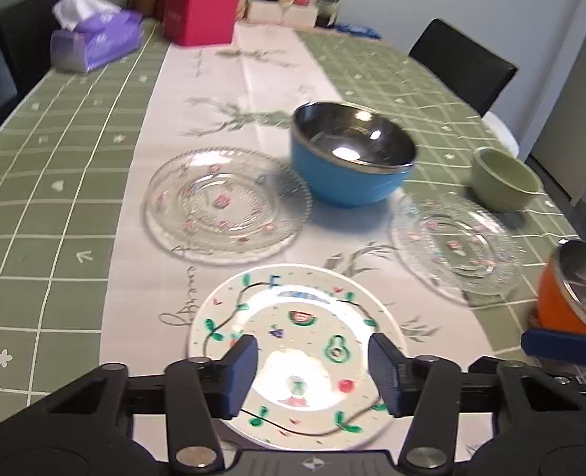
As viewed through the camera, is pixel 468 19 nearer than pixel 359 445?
No

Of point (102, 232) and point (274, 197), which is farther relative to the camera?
point (274, 197)

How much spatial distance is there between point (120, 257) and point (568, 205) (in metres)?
2.71

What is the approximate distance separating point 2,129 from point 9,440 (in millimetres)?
501

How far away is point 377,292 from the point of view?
0.31m

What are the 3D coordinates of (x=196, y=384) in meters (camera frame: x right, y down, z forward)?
(-0.023, 0.034, 0.085)

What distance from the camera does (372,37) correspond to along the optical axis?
102.7 centimetres

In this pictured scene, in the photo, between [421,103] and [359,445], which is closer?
[359,445]

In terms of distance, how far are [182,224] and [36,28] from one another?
57.4 centimetres

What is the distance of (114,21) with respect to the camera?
55.4 cm

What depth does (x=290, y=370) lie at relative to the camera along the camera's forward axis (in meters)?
0.24

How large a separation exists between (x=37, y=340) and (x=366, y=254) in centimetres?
27.6

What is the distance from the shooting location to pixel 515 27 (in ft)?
3.64

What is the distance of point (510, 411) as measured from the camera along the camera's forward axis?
2.62 inches

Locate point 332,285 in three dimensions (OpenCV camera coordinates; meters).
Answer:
(0.030, 0.036, 0.296)

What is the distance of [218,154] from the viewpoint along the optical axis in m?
0.42

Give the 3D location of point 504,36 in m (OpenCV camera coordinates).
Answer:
(0.760, -0.746, 1.139)

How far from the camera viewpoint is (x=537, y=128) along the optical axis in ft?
4.67

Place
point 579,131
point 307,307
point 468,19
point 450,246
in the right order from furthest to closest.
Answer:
point 579,131 → point 468,19 → point 450,246 → point 307,307

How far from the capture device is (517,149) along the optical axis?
1.11 metres

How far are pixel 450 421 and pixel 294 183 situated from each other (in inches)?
13.60

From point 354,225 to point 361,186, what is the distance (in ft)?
0.15

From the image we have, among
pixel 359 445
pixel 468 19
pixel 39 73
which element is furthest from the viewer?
pixel 468 19
